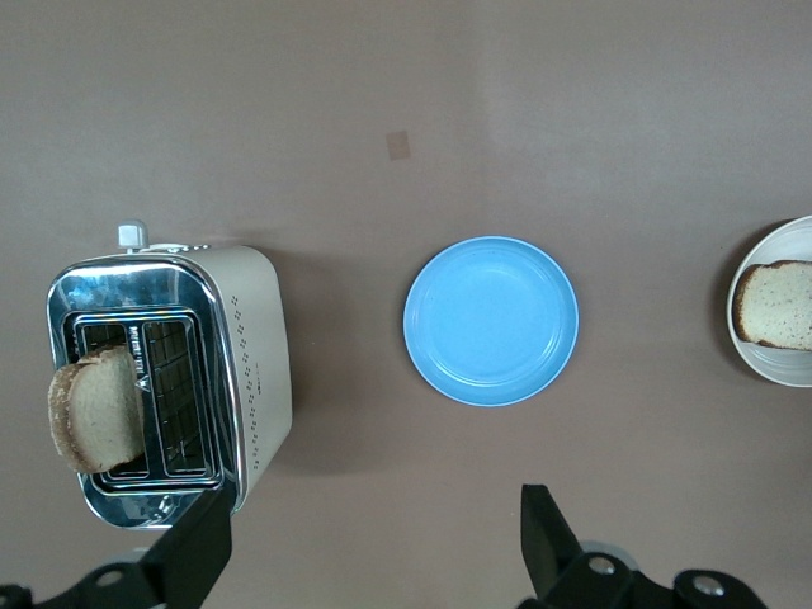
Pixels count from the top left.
Question: Which side of the image has the toaster in it, left or right?
Answer: Left

Question: Which way does the toaster travel if it's shoved outward, away from the photo's middle, right or left?
Answer: Left

